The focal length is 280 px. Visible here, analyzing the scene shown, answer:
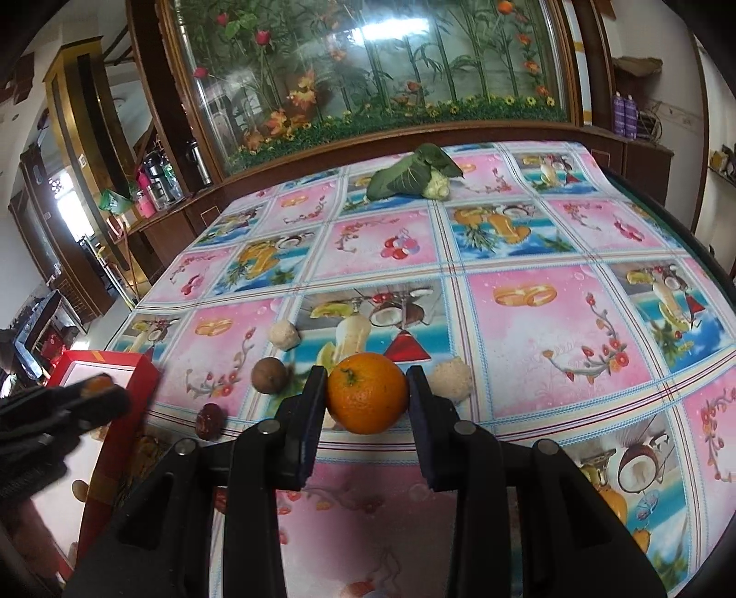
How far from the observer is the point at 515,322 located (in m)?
0.179

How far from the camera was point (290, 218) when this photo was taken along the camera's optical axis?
0.434 metres

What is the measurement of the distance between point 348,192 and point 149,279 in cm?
199.5

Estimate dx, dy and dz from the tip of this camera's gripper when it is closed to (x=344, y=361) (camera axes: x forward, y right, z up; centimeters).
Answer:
(-1.5, -0.9, 1.3)

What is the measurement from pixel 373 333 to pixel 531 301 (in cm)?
12.3

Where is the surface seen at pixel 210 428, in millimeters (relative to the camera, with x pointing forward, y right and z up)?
(158, -105, -85)

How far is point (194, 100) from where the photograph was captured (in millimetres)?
962

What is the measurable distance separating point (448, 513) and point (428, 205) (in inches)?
13.28

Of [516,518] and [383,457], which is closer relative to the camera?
[516,518]

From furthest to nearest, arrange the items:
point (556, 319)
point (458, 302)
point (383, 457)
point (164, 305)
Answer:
1. point (164, 305)
2. point (458, 302)
3. point (556, 319)
4. point (383, 457)

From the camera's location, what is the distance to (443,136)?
3.265 feet

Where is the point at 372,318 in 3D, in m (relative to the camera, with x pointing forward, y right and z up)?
(0.217, 0.006, -0.011)

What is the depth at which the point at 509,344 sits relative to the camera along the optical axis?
0.168 meters

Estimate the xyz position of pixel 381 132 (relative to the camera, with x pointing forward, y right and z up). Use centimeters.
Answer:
(106.0, 7.3, 73.7)

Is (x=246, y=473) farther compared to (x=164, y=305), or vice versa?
(x=164, y=305)

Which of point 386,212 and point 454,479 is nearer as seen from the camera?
point 454,479

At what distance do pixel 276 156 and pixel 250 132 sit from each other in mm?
202

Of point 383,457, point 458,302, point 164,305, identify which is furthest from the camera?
point 164,305

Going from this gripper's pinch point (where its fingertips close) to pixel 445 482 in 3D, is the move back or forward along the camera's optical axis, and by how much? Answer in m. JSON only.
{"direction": "back", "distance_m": 0.065}

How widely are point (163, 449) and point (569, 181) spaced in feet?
1.981

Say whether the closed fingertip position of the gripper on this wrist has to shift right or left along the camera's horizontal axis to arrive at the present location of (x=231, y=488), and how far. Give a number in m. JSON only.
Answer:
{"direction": "left", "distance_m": 0.033}

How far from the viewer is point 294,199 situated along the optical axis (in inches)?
18.81

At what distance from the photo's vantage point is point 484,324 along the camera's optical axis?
7.31 inches

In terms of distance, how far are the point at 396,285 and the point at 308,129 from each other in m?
1.206

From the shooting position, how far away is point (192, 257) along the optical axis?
0.416 metres

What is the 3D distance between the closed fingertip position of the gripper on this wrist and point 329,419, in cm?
5.0

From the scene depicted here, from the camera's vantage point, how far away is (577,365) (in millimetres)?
140
